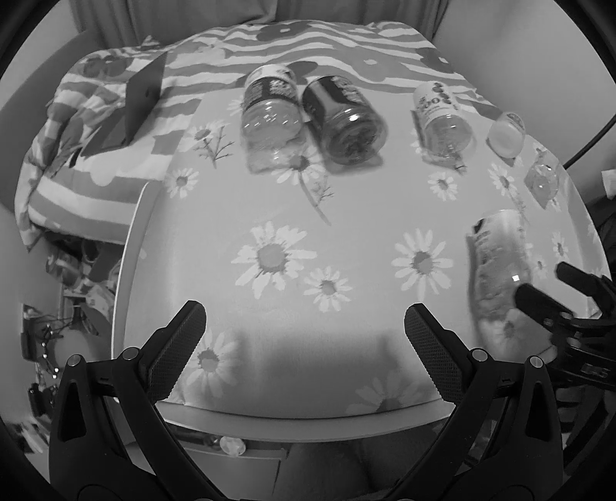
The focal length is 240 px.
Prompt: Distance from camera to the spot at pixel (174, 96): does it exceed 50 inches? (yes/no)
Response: No.

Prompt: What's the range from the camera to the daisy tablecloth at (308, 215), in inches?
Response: 8.3

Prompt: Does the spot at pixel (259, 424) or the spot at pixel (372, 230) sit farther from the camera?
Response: spot at pixel (372, 230)

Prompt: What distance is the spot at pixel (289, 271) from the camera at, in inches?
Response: 7.4

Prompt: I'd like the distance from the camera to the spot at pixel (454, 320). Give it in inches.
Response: 6.7

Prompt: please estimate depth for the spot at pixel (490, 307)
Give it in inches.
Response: 6.0

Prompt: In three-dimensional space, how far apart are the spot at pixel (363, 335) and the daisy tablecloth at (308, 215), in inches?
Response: 4.4

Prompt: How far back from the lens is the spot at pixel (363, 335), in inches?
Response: 6.6

